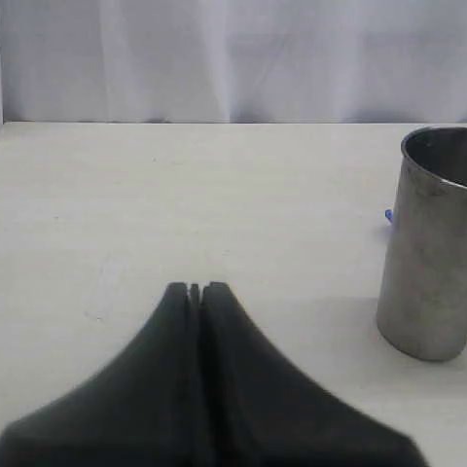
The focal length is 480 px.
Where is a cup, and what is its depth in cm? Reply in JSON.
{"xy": [451, 244], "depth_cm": 27.3}
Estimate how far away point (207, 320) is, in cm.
9.6
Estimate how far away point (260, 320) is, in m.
0.36
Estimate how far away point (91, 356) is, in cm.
33.6
